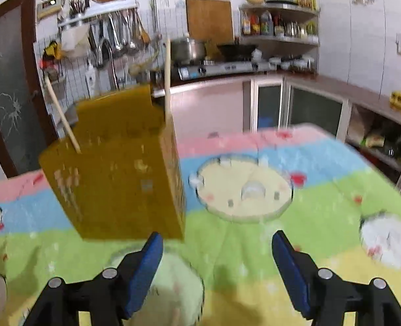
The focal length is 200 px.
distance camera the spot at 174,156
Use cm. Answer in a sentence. From where the picture was taken, the spot at 174,156 is about 22.8 cm away.
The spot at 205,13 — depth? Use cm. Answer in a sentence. From the lens, the spot at 205,13 is about 138.6 cm away.
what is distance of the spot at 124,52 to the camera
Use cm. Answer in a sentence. Judging by eye, the spot at 124,52 is 122.3 cm from the camera.
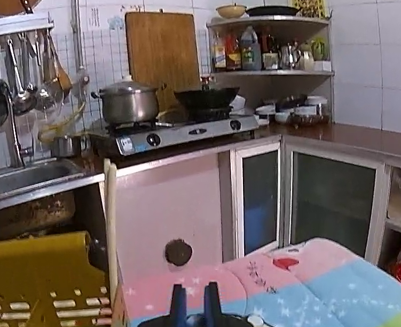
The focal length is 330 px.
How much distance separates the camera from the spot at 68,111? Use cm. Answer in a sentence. The spot at 68,111 has a depth from the camera of 149.2 cm.
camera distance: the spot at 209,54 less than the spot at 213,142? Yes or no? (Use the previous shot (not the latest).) No.
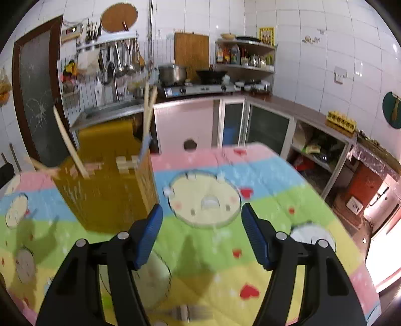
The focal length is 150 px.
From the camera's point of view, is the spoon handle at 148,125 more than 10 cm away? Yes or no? Yes.
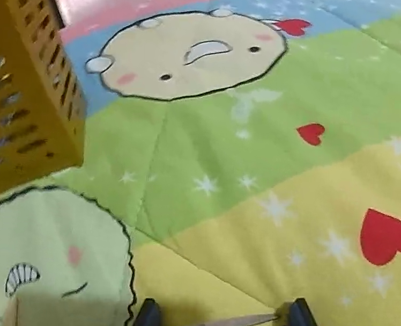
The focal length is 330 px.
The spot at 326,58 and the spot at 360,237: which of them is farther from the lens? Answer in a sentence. Of the spot at 326,58 and the spot at 360,237, the one with the larger depth is the spot at 326,58.
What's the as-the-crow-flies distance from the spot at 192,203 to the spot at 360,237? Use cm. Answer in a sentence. A string stretched from the spot at 192,203 to the spot at 360,237 would measure 7.4 cm.
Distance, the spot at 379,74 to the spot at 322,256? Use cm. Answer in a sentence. Going straight from the spot at 379,74 to the spot at 322,256 covers 13.8 cm.
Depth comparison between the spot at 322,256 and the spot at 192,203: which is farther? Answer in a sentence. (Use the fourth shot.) Of the spot at 322,256 and the spot at 192,203, the one farther from the camera is the spot at 192,203.
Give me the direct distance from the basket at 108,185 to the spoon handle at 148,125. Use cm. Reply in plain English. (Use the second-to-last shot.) Straight-line distance, the basket at 108,185 to the spoon handle at 148,125: 9.7 cm.
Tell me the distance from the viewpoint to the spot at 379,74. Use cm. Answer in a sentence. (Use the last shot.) The picture puts the spot at 379,74 at a depth of 18.9 cm.
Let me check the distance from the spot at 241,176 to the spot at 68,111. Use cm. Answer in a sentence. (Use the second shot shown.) A string stretched from the spot at 241,176 to the spot at 68,111 would measure 87.4 cm.
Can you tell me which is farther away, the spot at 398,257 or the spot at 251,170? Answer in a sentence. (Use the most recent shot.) Comparing the spot at 398,257 with the spot at 251,170, the object at greater depth is the spot at 251,170.
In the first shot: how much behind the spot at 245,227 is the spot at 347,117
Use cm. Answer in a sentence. Behind the spot at 245,227, at a greater camera distance, sits the spot at 347,117, by 77.2 cm.
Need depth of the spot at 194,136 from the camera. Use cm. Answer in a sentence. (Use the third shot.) From the lens, the spot at 194,136 is about 137.8 cm away.
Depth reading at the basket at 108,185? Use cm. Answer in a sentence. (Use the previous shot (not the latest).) The distance from the camera to the basket at 108,185 is 16.1 cm.
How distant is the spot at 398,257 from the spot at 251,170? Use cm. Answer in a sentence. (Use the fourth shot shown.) The estimated distance from the spot at 398,257 to the spot at 251,170 is 7.6 cm.
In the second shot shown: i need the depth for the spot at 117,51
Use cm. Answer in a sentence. The scene depth at the spot at 117,51 is 162.6 cm.
